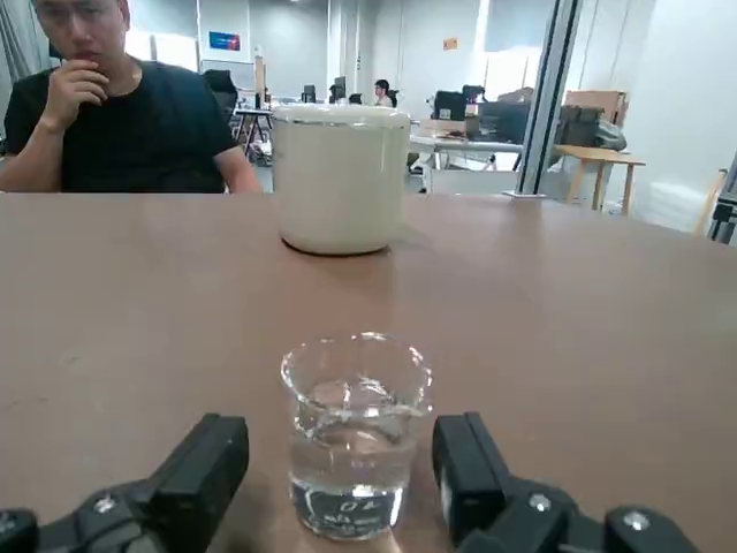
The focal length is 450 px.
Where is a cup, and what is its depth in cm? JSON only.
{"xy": [336, 494], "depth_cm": 14.5}
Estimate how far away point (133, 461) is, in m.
0.181
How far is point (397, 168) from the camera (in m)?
0.434
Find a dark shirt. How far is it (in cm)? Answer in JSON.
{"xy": [154, 138], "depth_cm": 108.3}
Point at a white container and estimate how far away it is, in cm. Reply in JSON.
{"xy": [339, 154], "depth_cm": 39.7}
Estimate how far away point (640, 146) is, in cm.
348.1
